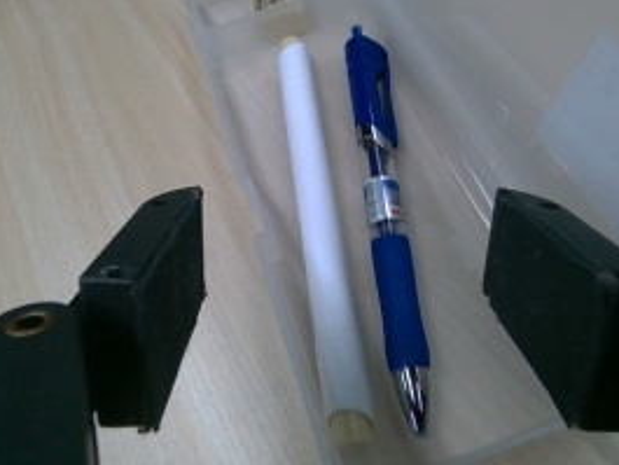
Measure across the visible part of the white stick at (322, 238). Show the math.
Actual size ≈ 1.1 cm
Opposite edges: (303, 242), (340, 236)
Size in pixels = sqrt((340 - 303)^2 + (242 - 236)^2) = 37 px
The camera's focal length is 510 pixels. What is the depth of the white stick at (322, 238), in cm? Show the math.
Depth = focal length * actual size / size in pixels = 510 * 1.1 / 37 = 15.2 cm
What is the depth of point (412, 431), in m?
0.133
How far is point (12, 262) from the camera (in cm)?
18.5
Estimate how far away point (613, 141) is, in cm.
10.9
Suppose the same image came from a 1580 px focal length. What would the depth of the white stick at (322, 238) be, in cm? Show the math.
Depth = focal length * actual size / size in pixels = 1580 * 1.1 / 37 = 47.0 cm
